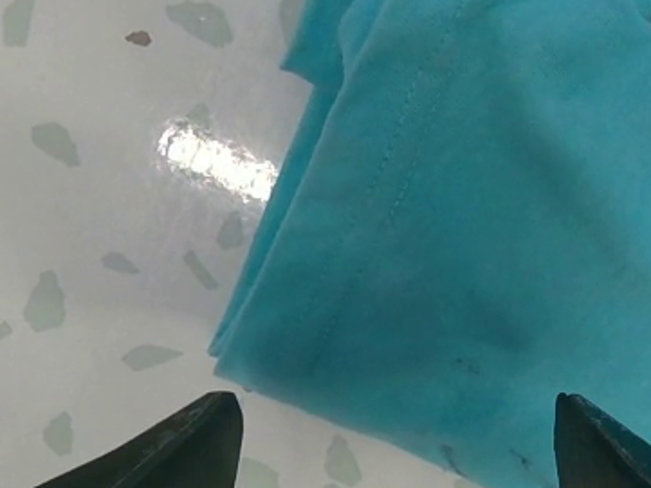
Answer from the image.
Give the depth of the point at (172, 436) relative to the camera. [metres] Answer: The depth is 0.116 m.
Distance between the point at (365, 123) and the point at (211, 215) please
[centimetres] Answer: About 4.6 cm.
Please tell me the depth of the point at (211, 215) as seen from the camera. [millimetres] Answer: I'd say 167 mm.
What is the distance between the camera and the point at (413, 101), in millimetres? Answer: Depth: 139 mm.
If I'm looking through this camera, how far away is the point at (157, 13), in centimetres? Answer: The depth is 15.5 cm.
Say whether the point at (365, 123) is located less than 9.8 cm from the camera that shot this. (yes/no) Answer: No.
